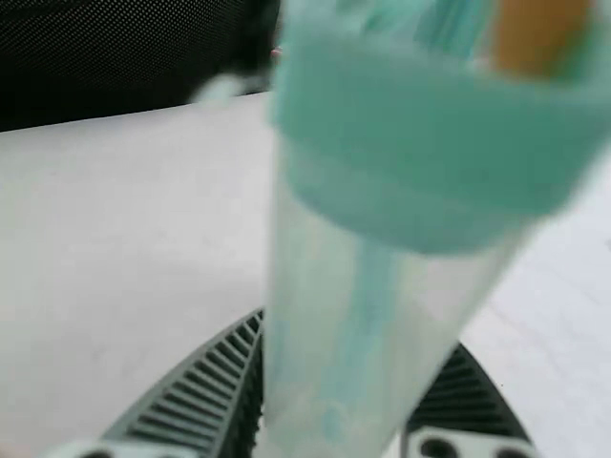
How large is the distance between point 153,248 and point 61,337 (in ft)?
0.257

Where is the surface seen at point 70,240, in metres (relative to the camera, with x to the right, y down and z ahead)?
(-0.165, 0.007, 0.305)

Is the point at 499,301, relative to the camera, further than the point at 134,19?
No

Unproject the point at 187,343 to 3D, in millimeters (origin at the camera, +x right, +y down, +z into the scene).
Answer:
(-68, 65, 251)

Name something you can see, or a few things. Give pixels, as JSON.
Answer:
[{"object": "pouch", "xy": [382, 191]}]

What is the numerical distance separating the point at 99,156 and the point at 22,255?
0.373 feet

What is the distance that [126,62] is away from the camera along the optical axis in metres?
0.425

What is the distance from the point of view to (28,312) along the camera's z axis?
10.40 inches

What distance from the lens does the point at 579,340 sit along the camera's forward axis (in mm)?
256

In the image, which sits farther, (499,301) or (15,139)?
(15,139)

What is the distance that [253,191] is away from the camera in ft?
1.132

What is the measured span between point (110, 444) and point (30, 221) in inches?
11.69

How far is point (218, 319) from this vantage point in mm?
263

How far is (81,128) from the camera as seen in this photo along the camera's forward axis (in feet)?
1.319

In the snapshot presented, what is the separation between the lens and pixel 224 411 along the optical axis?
0.295 ft

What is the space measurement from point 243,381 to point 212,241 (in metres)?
0.217

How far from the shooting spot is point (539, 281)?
0.939ft
